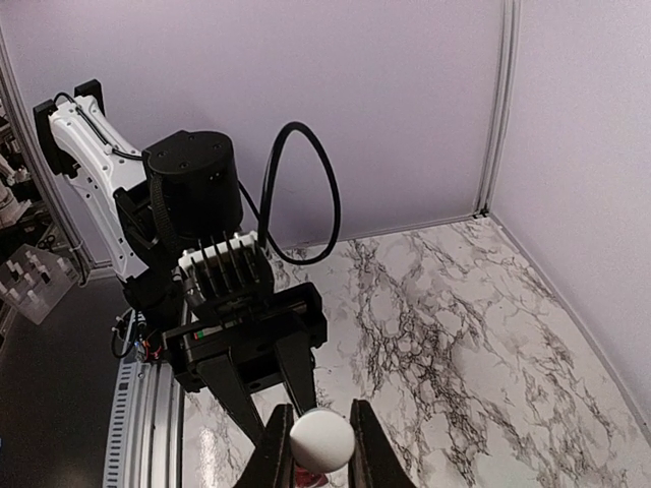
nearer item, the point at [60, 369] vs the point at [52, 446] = The point at [52, 446]
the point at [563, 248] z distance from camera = 23in
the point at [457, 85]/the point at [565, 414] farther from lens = The point at [457, 85]
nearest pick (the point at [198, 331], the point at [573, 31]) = The point at [198, 331]
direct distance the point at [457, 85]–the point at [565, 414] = 26in
